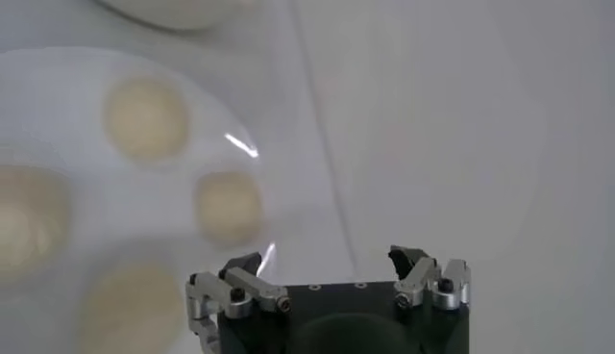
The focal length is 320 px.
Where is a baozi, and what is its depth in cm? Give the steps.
Position in the image: (228, 206)
Edges: (228, 172), (228, 243)
Size in pixels = 243 - 172 = 71 px
Actual size: about 8.9 cm
Distance from the camera = focal length * actual size / size in pixels = 320 * 8.9 / 71 = 40.1 cm
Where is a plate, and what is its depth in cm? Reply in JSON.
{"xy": [78, 177], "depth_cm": 27.8}
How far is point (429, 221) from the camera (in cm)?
45.6
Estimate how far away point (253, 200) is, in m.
0.43
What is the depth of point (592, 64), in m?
0.34
